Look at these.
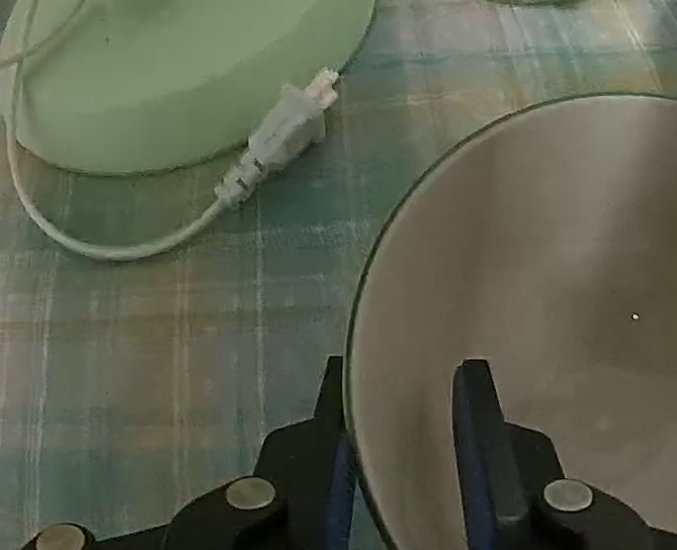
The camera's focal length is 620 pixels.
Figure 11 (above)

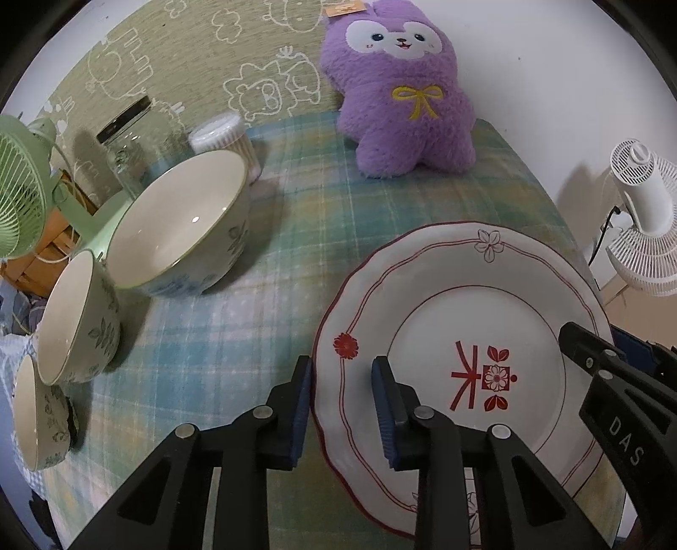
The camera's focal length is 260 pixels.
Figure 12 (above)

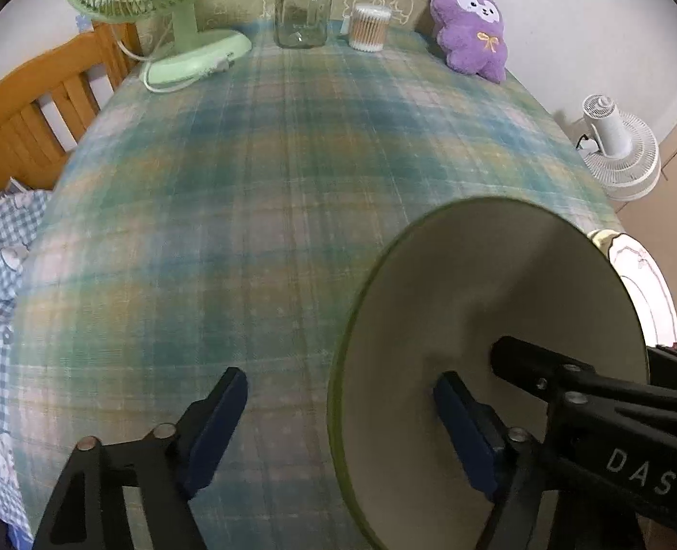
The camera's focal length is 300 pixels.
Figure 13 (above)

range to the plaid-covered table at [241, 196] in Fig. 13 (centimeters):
20.3
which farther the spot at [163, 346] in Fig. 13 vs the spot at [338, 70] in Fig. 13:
spot at [338, 70] in Fig. 13
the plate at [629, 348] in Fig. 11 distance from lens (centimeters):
14.3
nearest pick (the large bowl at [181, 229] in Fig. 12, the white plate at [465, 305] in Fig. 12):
white plate
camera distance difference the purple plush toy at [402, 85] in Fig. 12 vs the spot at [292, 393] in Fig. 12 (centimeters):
6.5
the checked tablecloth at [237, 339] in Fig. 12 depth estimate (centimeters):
16.4
